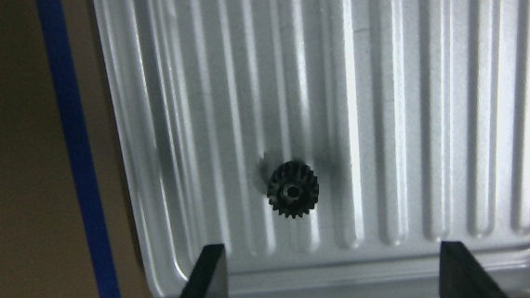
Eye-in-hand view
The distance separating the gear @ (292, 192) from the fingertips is 0.033 meters.
